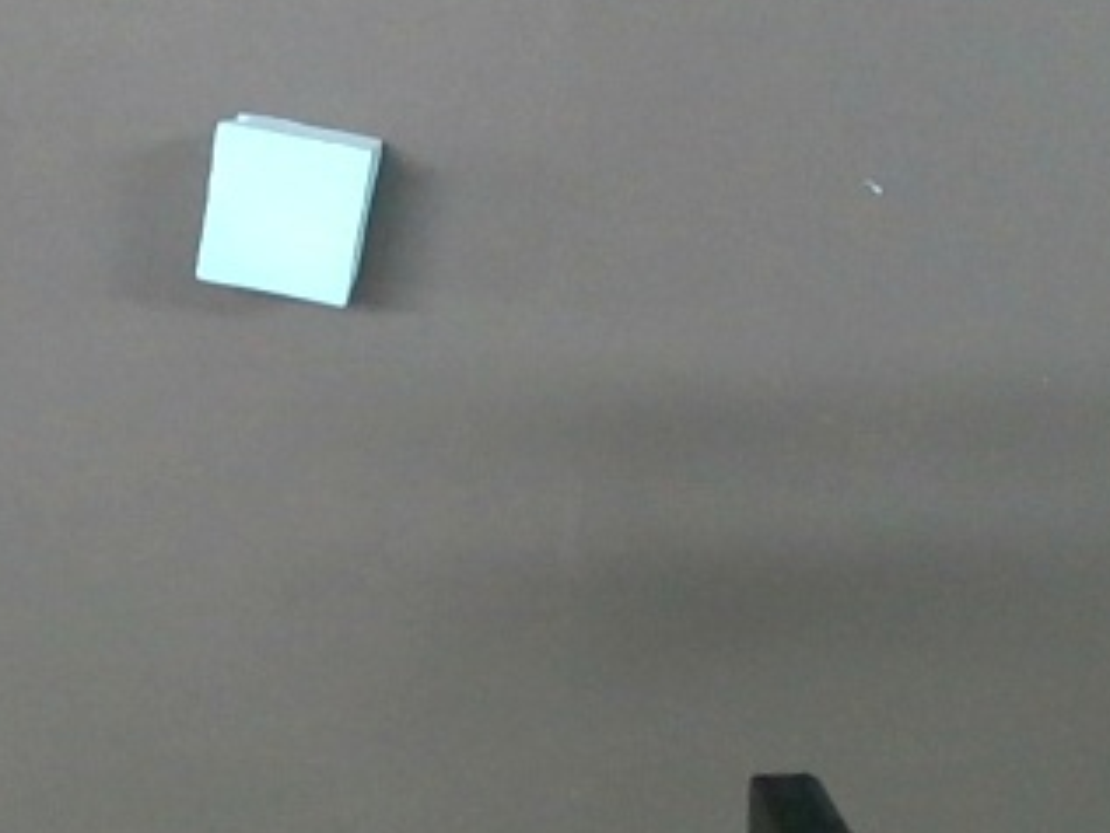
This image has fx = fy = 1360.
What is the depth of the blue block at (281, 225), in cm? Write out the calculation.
Actual span ≈ 6.3 cm
Opposite edges: (269, 293), (301, 125)
Span in the image = √((301 − 269)² + (293 − 125)²) = 171 px
Depth = focal length × actual span ÷ span in the image = 1360 × 6.3 ÷ 171 = 50.1 cm
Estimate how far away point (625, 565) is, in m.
0.595
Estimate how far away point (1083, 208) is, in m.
0.563
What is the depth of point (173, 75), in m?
0.550
